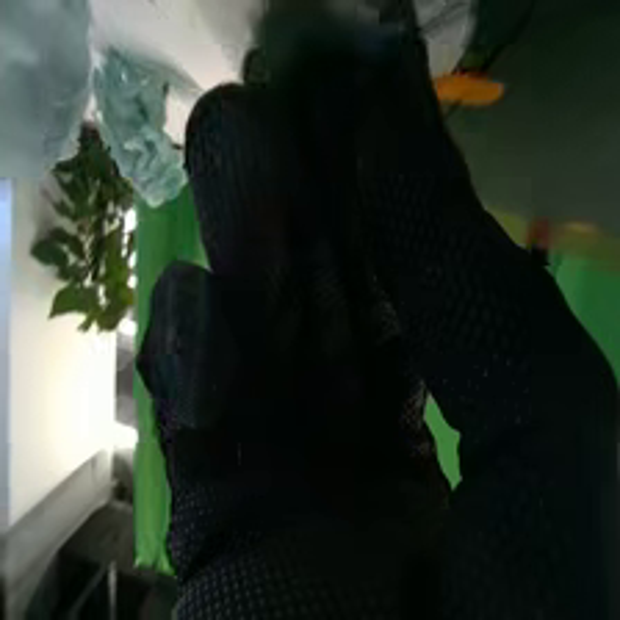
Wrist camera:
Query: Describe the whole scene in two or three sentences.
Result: A large, dark shape with a mesh-like texture fills most of the view, with bright green surfaces showing behind it. On the left there are green leaves, crumpled pale teal material and a brightly lit pale area. A blurry orange object is visible near the upper right.
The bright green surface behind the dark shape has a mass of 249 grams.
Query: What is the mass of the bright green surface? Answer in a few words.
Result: 249 grams
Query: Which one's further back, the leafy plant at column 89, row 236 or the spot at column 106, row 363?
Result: the spot at column 106, row 363
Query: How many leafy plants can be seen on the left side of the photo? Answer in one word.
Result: One
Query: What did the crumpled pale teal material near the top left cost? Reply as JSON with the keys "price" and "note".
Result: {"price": null, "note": "The price can't be told from the photo."}
